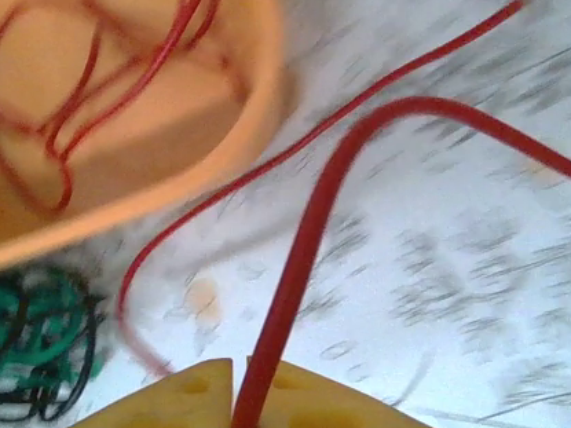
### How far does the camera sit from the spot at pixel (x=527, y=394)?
Its depth is about 19.8 cm.

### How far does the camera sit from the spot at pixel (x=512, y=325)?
Its depth is about 20.1 cm.

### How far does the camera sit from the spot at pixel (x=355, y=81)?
Its depth is about 21.6 cm.

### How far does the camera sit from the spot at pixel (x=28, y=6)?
Its depth is about 24.3 cm.

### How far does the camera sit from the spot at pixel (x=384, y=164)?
Its depth is about 21.2 cm.

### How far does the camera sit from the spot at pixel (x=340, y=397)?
Its depth is about 7.8 cm.

